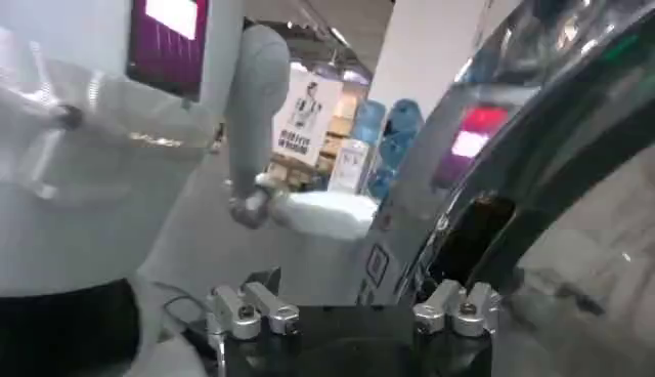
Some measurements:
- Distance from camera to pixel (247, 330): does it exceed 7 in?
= Nope
